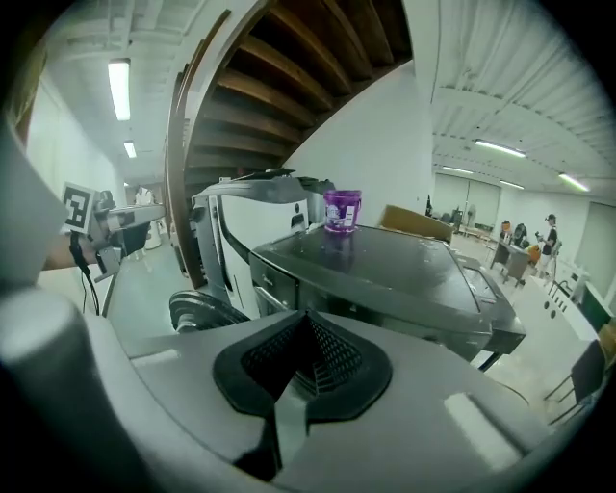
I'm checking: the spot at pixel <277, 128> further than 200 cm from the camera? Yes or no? No.
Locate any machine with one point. <385, 274>
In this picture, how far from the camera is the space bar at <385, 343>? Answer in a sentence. No space bar in view, so I can't say.
